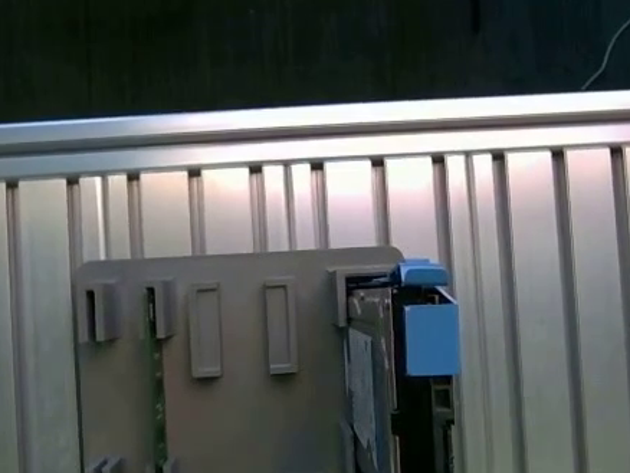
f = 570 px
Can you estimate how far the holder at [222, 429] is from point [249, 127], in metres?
0.193 metres
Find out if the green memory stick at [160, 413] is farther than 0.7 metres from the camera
no
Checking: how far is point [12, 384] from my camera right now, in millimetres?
347 millimetres
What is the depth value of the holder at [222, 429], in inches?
13.5 inches
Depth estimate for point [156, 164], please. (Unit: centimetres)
36.7 centimetres
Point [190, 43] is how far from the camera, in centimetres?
120.3 centimetres
